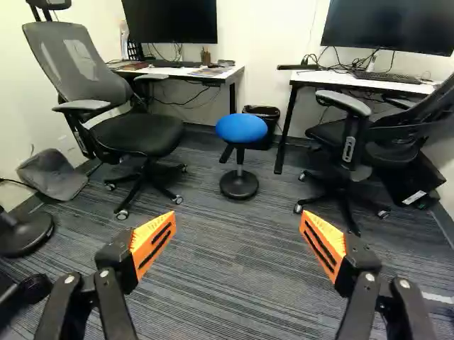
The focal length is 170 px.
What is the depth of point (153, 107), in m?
2.180
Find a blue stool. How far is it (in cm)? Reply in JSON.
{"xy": [240, 129], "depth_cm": 97.6}
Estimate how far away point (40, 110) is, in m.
1.196
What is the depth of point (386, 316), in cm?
9.9
